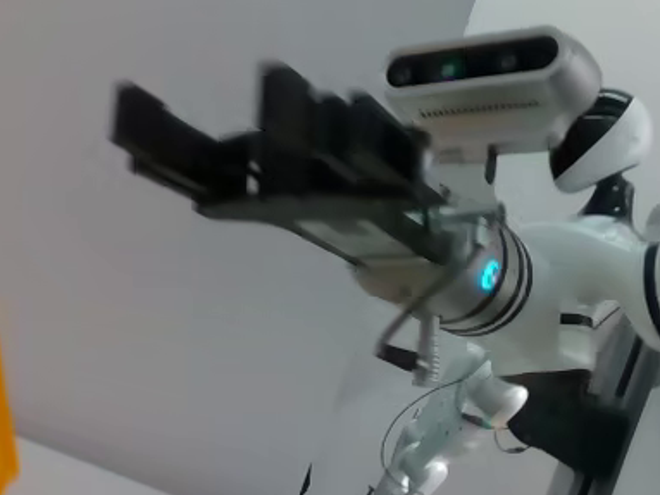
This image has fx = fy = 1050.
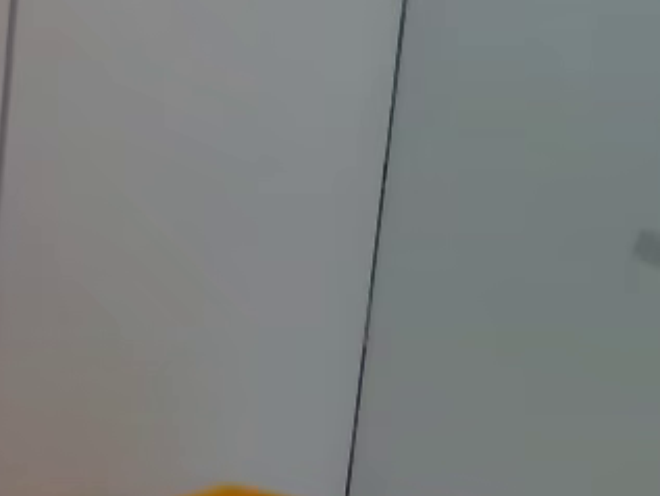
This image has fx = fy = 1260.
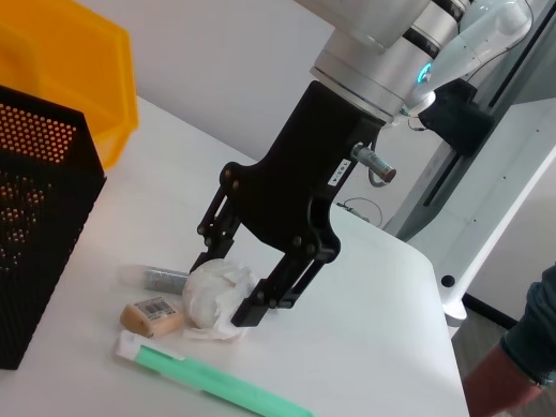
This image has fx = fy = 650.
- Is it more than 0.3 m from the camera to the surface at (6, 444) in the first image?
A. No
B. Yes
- B
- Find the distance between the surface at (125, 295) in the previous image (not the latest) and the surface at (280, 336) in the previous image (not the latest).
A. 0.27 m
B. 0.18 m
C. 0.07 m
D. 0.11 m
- B
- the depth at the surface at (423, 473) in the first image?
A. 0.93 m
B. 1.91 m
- B
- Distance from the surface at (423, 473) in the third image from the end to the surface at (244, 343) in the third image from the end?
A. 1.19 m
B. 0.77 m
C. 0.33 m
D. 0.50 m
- A
